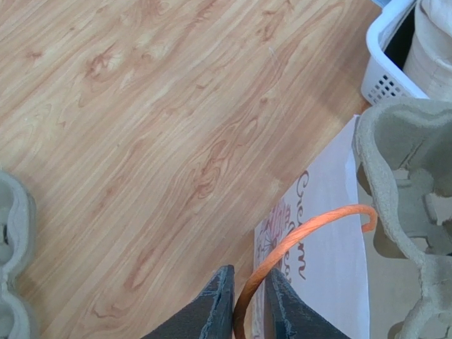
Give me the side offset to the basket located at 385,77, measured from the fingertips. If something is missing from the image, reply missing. Right by 16.1 centimeters
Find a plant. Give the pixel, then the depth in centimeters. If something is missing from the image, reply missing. missing
